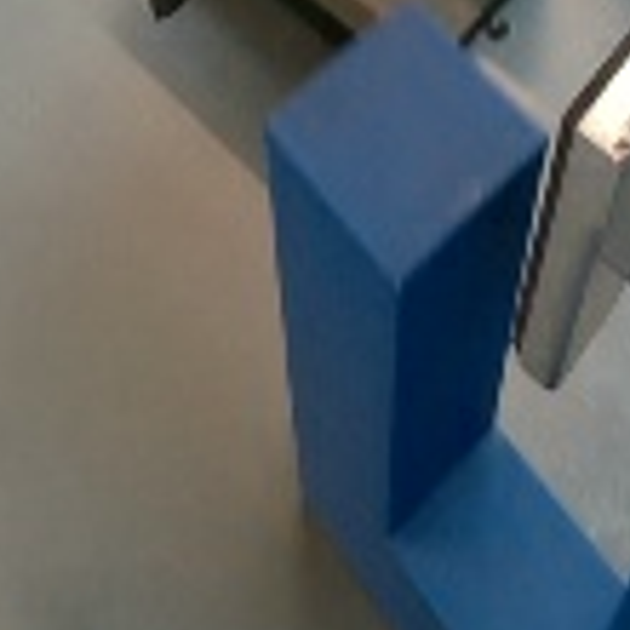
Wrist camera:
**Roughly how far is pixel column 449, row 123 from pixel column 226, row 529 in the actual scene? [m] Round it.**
0.11 m.

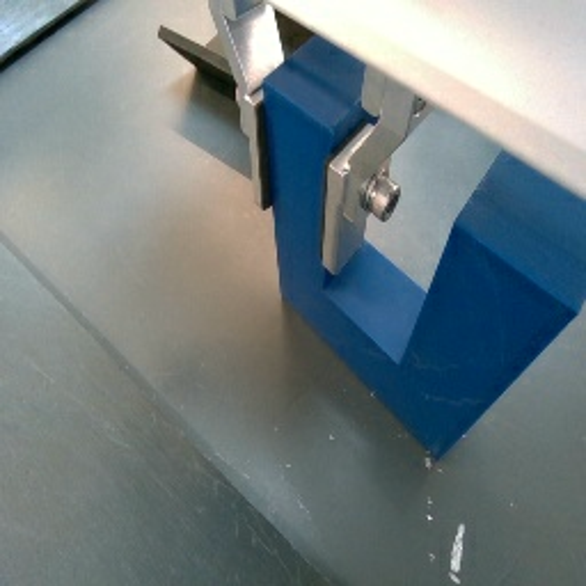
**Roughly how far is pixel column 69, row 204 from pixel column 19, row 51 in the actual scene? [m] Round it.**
0.17 m.

